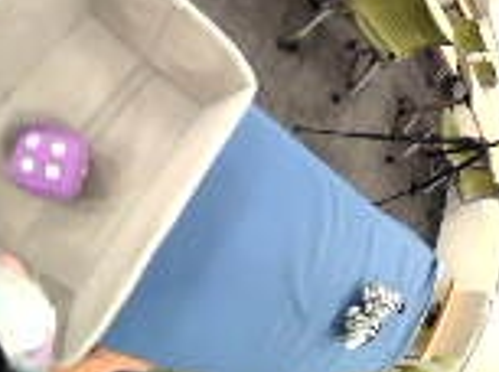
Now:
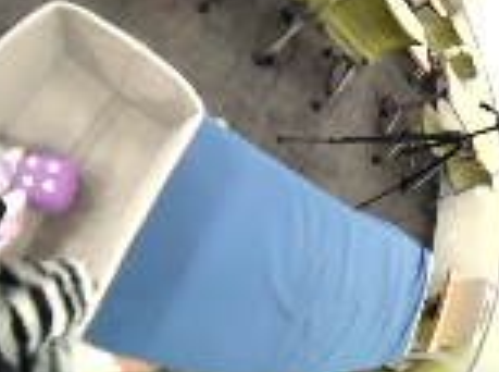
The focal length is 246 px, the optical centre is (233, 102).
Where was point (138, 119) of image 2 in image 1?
[167, 92]
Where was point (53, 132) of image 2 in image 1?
[64, 104]
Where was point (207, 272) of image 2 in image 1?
[226, 269]
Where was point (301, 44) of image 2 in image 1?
[327, 32]
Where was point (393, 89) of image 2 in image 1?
[412, 90]
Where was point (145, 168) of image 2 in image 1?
[170, 149]
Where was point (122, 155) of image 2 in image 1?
[144, 134]
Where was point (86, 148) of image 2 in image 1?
[102, 125]
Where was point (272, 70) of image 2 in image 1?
[295, 57]
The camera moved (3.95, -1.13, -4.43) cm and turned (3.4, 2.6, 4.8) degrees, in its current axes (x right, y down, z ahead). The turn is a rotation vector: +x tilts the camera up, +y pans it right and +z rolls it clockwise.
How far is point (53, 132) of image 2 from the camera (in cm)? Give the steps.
Same point in image 1: (64, 104)
Lens distortion: too large to triangulate
Estimated depth ≈ 29.2 cm
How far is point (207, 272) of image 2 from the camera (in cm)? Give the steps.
Same point in image 1: (226, 269)
Lens distortion: too large to triangulate
Estimated depth ≈ 34.8 cm
